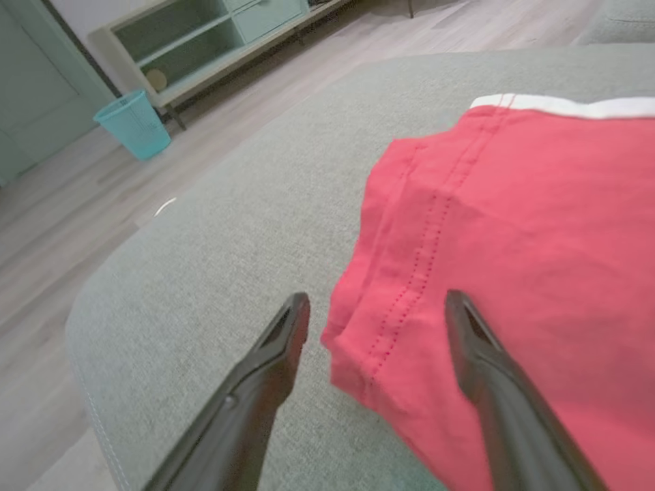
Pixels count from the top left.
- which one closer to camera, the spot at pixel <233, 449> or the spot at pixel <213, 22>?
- The spot at pixel <233, 449>.
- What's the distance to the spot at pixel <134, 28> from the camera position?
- 5.5 ft.
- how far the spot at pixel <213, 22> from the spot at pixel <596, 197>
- 6.7 ft.
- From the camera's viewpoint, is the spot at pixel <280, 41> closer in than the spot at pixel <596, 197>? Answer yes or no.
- No.
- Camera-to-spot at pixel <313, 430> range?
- 0.5 ft.
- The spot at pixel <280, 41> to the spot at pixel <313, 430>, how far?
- 8.3 ft.
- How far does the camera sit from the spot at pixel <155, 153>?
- 5.8 ft.
